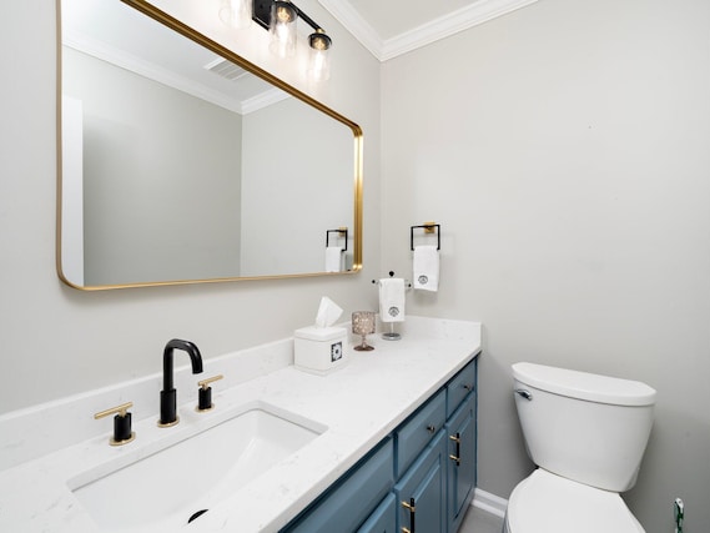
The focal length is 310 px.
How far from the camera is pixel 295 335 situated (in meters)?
1.22

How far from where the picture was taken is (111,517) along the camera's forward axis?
0.63 meters

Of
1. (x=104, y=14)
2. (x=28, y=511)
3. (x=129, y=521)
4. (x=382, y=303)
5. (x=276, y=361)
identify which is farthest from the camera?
(x=382, y=303)

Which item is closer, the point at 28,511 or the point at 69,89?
the point at 28,511

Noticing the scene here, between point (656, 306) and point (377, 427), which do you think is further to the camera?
point (656, 306)

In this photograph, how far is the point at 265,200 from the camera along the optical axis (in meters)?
1.20

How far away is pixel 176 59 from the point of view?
93 cm

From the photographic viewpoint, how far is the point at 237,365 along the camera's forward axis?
104 cm

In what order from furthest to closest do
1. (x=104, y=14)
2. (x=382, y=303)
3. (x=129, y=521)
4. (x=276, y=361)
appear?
(x=382, y=303) > (x=276, y=361) > (x=104, y=14) > (x=129, y=521)

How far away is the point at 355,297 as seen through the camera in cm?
167

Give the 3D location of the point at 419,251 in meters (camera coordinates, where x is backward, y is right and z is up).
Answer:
(-1.63, 0.34, 0.08)

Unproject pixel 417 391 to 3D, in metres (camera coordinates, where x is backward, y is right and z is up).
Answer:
(-0.98, 0.20, -0.39)

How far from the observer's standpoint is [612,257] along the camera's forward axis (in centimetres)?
128

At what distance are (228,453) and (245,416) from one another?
0.32 feet

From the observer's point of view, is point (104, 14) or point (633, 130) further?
point (633, 130)

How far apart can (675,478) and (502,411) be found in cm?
62

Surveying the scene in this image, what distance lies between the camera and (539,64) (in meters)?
1.43

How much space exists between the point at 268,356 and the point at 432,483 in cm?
71

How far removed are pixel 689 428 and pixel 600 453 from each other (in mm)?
399

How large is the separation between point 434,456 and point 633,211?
1228 mm

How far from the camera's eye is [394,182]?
1817mm

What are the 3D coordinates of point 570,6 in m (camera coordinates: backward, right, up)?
(-1.36, 0.95, 1.14)

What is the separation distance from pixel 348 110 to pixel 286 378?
1319 millimetres
